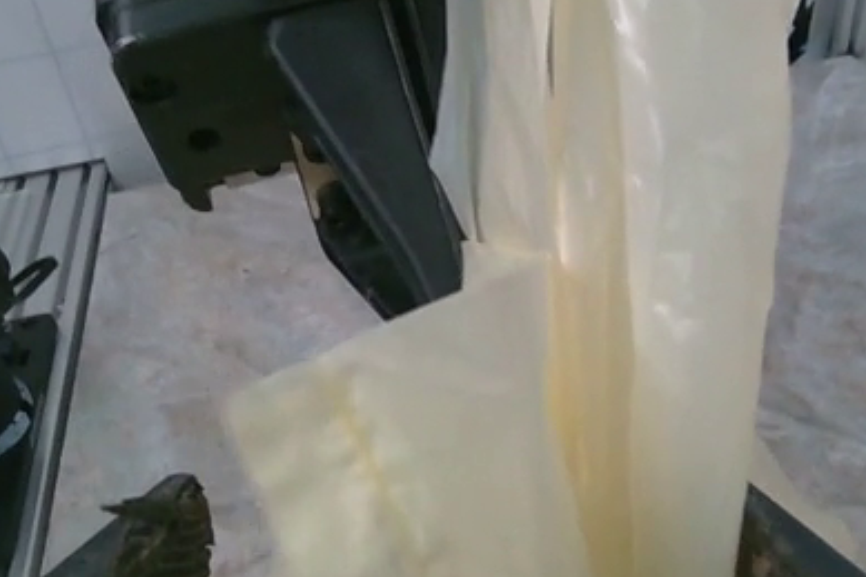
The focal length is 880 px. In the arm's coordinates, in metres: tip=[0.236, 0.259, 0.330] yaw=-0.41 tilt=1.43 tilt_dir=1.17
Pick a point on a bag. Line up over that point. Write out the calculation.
Bag: at (646, 110)
Spot straight below the gripper: below the picture
Gap right in the picture ≈ 0.023 m
Gap up in the picture ≈ 0.018 m
Picture right, in the arm's axes = (cos(yaw), sin(yaw)) = (cos(-0.41), sin(-0.41)) = (0.917, -0.399)
Picture up, in the arm's axes = (-sin(yaw), cos(yaw)) = (0.399, 0.917)
Move = gap right × picture right + gap up × picture up = 0.023 × (0.917, -0.399) + 0.018 × (0.399, 0.917) = (0.028, 0.007) m
New position = tip + move = (0.236, 0.259) + (0.028, 0.007) = (0.264, 0.266) m
Distance to move = √(0.028² + 0.007²) = 0.029 m
Already lined up (within 0.02 m)? 0.029 ≥ 0.02, so no
